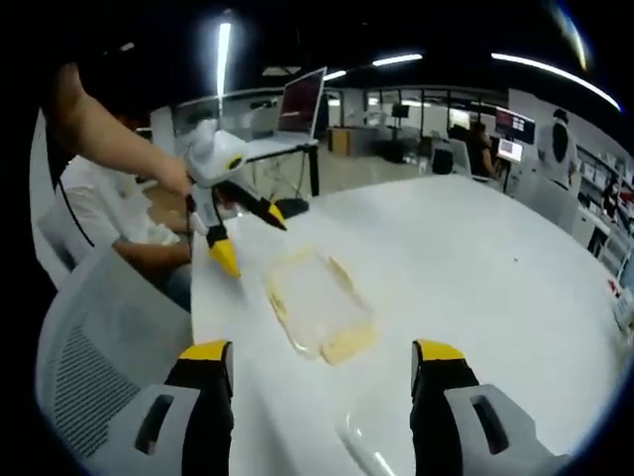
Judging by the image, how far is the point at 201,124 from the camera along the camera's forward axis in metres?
0.207

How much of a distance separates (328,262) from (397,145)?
538.1 cm

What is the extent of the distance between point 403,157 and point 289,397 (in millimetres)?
5365

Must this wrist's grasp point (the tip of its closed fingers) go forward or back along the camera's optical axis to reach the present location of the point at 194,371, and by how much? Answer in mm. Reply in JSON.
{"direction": "back", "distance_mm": 61}

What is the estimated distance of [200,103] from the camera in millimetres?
3863

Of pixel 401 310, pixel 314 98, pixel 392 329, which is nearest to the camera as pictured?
pixel 392 329

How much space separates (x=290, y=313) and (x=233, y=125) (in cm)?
577.8

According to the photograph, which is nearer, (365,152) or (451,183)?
(451,183)

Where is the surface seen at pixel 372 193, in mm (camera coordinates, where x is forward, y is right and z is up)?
(614, 159, 156)

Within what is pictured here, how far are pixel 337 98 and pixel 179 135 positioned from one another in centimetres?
434.4

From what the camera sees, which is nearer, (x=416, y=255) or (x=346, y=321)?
(x=346, y=321)

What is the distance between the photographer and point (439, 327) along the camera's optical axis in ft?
0.734

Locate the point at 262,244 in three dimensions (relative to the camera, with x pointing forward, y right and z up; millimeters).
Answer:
(398, -114, 1)

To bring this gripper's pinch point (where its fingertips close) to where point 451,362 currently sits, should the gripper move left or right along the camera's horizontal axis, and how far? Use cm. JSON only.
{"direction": "right", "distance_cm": 5.0}

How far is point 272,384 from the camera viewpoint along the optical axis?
17.8 cm

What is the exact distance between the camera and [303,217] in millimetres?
487

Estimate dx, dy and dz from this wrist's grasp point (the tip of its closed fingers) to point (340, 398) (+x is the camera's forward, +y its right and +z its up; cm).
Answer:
(3.8, 0.8, -9.5)

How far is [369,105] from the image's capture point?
4.543 meters

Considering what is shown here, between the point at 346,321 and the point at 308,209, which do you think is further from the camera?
the point at 308,209

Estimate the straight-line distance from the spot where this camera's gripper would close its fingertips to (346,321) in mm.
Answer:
127

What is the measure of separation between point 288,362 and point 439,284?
24.6cm

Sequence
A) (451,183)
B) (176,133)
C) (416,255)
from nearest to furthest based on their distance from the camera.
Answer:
1. (416,255)
2. (451,183)
3. (176,133)

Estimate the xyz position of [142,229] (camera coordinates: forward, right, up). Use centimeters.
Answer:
(49.6, -57.9, 5.0)

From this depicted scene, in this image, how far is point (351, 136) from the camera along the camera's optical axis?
438.2 centimetres

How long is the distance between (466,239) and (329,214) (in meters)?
0.330

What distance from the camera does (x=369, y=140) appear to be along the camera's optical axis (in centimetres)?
455.3

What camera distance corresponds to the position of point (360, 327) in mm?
237
